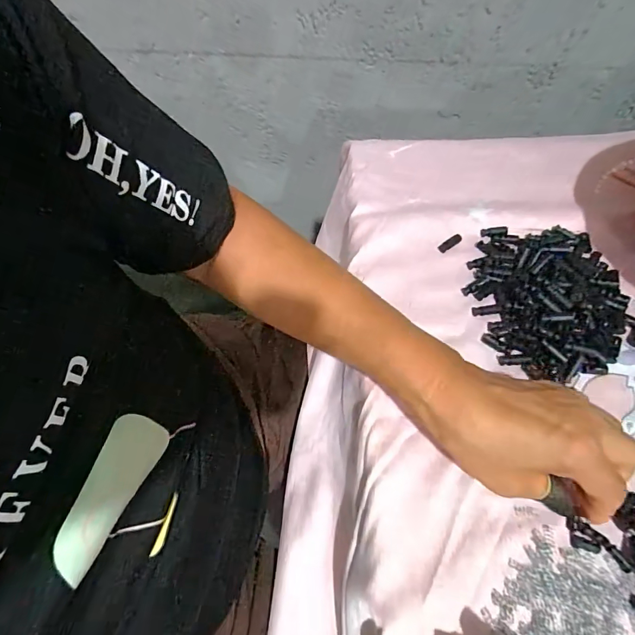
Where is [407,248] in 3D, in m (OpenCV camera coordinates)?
(0.089, -0.067, 0.405)

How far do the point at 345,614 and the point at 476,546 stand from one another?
4.35 inches

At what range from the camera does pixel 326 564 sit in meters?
0.367

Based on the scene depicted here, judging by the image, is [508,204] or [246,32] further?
[246,32]

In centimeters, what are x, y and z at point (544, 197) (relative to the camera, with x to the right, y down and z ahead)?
(24.3, -12.9, 44.1)

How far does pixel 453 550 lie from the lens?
0.908 feet

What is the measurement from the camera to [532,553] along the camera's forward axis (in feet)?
0.902

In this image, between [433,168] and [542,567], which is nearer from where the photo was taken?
[542,567]

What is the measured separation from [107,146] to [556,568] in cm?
36.4

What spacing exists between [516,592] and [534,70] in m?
0.750

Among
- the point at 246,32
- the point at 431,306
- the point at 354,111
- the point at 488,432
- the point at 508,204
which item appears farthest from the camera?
the point at 354,111

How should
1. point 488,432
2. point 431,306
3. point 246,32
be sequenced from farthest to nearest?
1. point 246,32
2. point 431,306
3. point 488,432

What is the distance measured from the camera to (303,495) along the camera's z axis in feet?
1.299

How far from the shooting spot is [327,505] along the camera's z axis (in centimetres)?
38.1

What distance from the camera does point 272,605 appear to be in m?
0.353

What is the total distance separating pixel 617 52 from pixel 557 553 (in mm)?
755

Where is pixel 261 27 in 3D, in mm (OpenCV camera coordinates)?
(-85, -443, 630)

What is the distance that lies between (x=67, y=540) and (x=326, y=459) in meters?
0.247

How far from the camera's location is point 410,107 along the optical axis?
0.728 meters

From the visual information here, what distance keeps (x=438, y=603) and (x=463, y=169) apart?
412 mm

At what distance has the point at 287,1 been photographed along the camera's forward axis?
601 millimetres

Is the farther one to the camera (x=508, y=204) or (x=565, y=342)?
(x=508, y=204)

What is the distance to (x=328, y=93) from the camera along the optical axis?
71.8 cm
